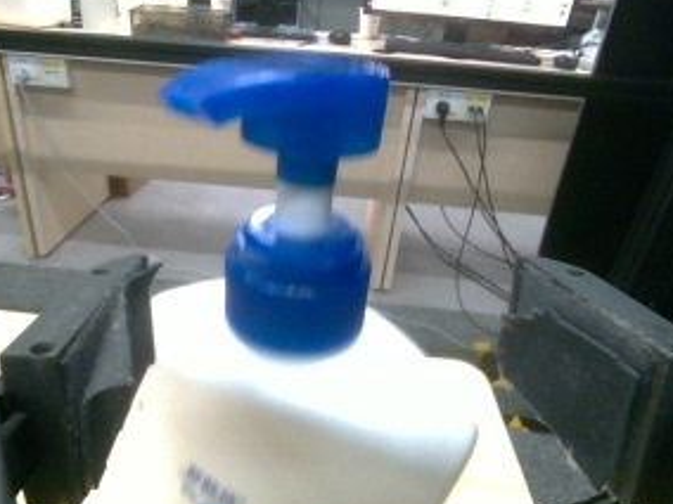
Out of the spot at [8, 223] and the spot at [482, 164], closest to the camera is the spot at [482, 164].
Out of the spot at [643, 88] and the spot at [541, 476], closest to the camera is the spot at [643, 88].
Out of the spot at [622, 441] and the spot at [43, 5], closest to the camera is the spot at [622, 441].
As the crow flies, the spot at [612, 417] to the spot at [43, 5] is 1.69 metres.
The camera sees the spot at [612, 417] at a depth of 0.08 metres.
